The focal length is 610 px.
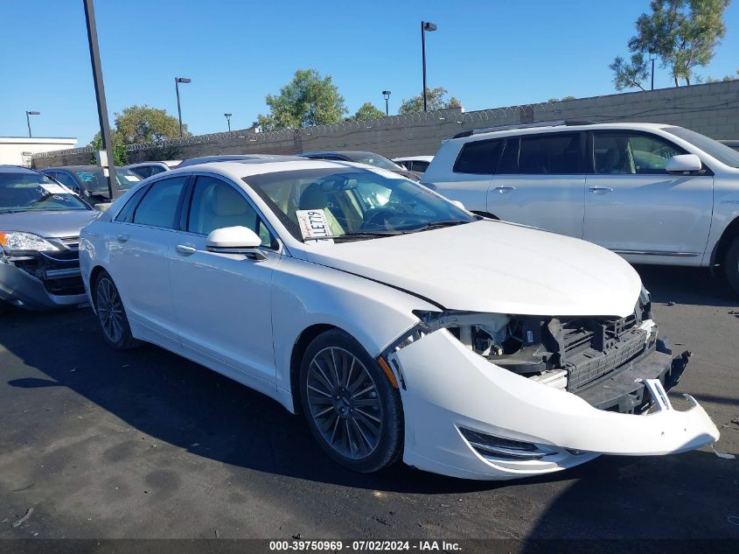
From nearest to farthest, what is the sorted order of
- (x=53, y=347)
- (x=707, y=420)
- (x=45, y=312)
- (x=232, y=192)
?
1. (x=707, y=420)
2. (x=232, y=192)
3. (x=53, y=347)
4. (x=45, y=312)

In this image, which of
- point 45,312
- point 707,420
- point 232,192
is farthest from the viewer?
point 45,312

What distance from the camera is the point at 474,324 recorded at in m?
2.89

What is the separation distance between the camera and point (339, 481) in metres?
3.23

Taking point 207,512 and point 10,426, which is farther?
point 10,426

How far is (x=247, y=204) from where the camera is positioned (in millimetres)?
4008

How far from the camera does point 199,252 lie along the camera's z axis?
13.8ft

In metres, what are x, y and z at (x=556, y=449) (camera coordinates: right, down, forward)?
(0.84, 0.77, 2.76)

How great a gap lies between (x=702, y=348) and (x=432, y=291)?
3.14 meters

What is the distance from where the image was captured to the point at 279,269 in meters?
3.56

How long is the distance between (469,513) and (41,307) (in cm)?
561

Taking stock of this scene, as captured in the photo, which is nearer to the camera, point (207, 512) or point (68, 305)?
point (207, 512)

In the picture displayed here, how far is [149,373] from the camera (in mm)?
5055

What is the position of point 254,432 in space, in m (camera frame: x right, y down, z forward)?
(-0.72, 0.98, 3.87)

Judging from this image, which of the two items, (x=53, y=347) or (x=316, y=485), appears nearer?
(x=316, y=485)

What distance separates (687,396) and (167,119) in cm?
5589

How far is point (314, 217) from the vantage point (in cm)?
386

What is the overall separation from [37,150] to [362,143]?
131ft

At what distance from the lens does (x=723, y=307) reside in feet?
19.9

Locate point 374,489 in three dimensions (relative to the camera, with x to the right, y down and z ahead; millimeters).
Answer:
(27, 1084, 3133)

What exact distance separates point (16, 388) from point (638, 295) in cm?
463

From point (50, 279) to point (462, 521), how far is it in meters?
5.58

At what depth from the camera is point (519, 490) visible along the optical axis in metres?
3.05
